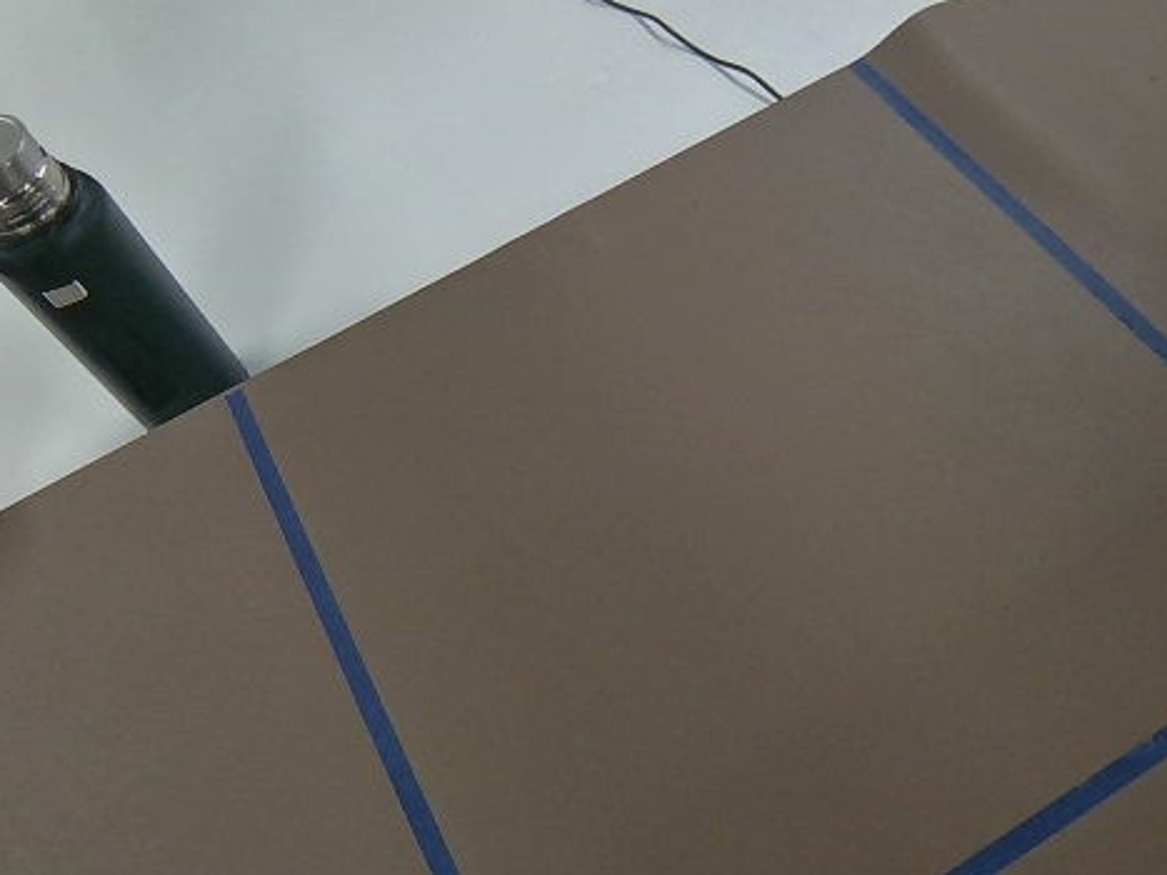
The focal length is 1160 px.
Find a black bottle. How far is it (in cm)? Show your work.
Position in the image: (51, 231)
Edge pixels: (36, 312), (130, 226)
Size in the image = sqrt((130 - 36)**2 + (312 - 226)**2) = 127 px
Real size ~ 6.4 cm
Depth = focal length * real size / size in the image = 1160 * 6.4 / 127 = 58.5 cm
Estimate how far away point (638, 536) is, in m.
0.544
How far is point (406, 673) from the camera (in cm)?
52.5
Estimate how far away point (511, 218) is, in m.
0.807
